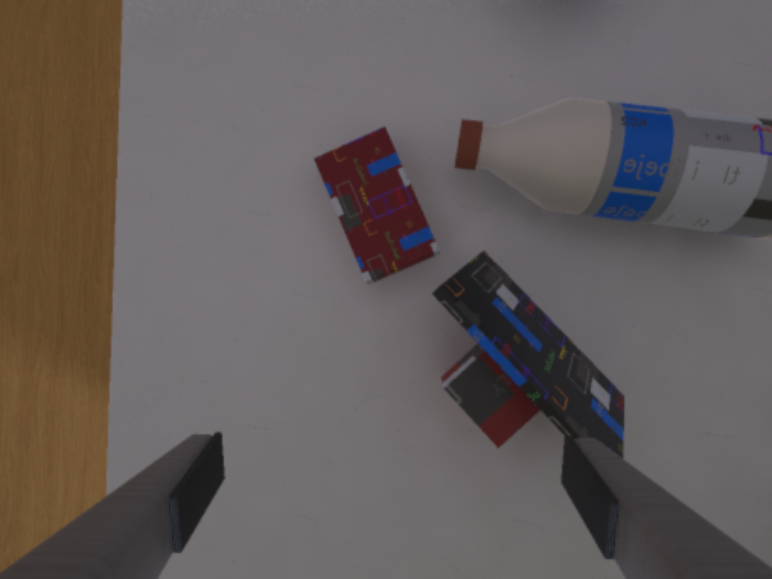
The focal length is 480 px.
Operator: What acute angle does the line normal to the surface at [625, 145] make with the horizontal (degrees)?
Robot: 86°.
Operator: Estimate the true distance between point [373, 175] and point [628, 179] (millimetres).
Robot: 154 mm.
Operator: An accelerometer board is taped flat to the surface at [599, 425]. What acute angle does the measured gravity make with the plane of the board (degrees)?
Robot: 30°.
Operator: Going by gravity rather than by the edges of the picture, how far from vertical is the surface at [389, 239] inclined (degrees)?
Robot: 90°.
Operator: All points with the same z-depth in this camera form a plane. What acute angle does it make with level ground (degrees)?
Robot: 6°.
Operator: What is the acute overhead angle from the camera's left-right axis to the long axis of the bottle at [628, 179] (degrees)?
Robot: 9°.
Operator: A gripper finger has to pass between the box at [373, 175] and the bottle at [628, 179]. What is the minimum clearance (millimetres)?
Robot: 31 mm.
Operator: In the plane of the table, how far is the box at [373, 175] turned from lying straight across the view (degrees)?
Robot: 67°.
